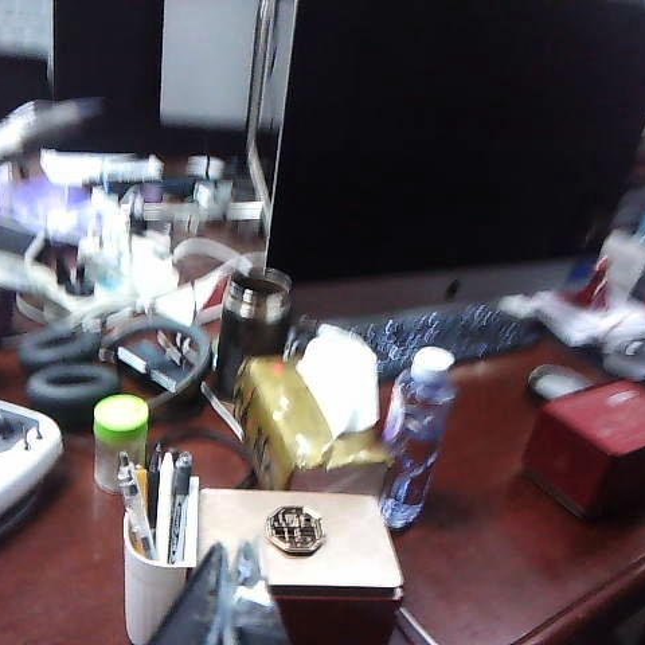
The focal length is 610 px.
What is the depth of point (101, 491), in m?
0.61
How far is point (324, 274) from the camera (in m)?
0.82
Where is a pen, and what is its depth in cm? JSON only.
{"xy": [186, 462], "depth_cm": 48.1}
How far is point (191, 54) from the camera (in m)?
1.16
